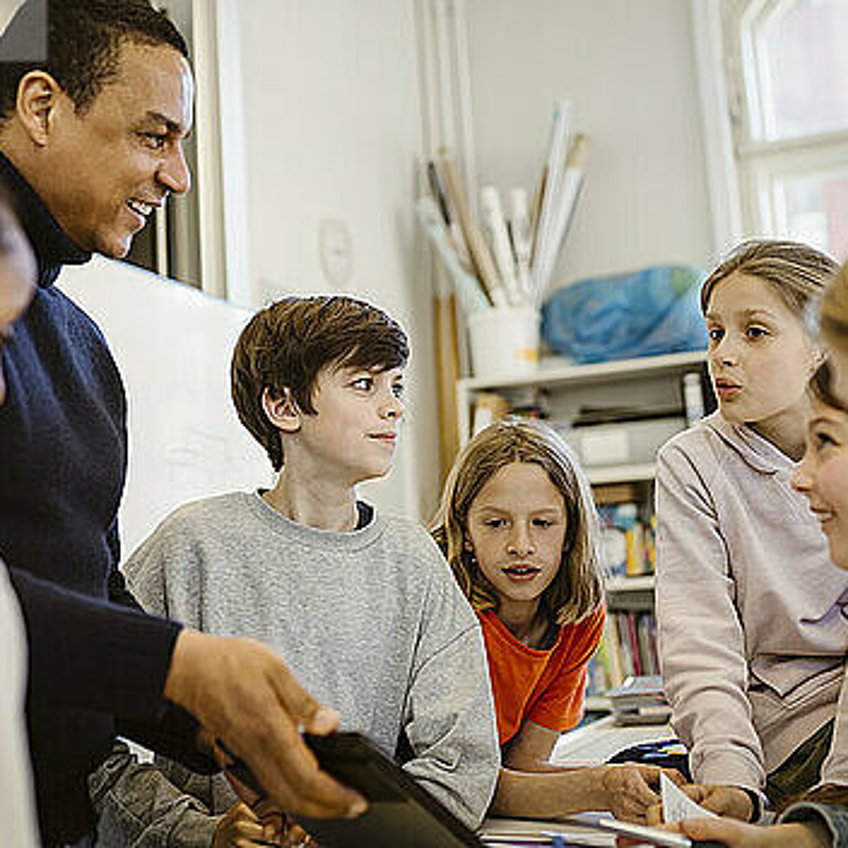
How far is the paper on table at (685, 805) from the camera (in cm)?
123.5
